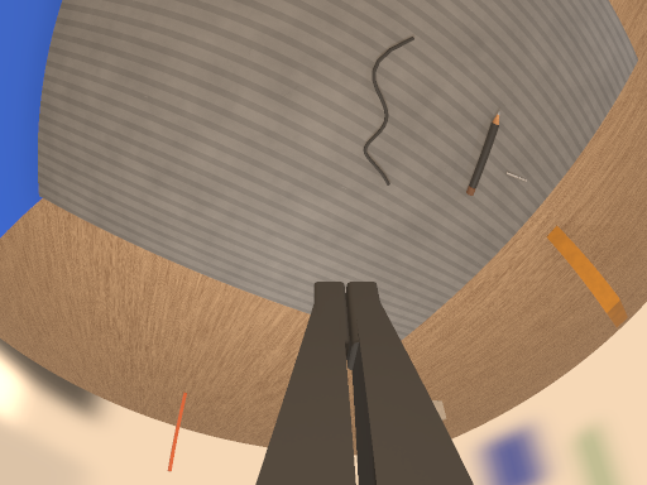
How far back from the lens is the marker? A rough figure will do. ~340 mm.
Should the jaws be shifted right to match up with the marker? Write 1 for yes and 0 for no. 1
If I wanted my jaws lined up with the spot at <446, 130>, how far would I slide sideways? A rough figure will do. 155 mm to the right.
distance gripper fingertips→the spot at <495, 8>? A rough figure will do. ~388 mm.
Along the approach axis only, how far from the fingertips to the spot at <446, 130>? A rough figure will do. ~281 mm.
